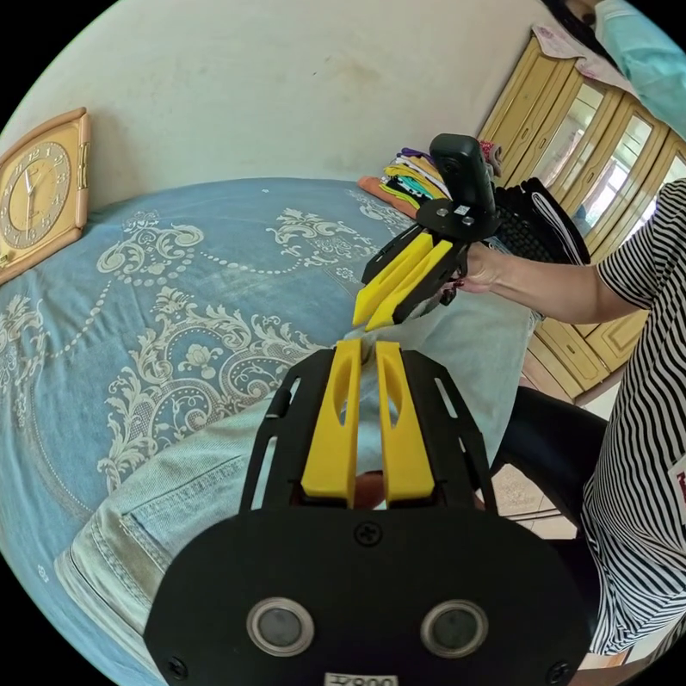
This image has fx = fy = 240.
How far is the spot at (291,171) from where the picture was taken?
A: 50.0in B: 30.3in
B
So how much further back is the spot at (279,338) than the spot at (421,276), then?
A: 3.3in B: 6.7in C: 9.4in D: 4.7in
B
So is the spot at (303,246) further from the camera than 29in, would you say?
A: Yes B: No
B
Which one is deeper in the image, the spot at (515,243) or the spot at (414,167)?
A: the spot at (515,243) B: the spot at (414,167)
B
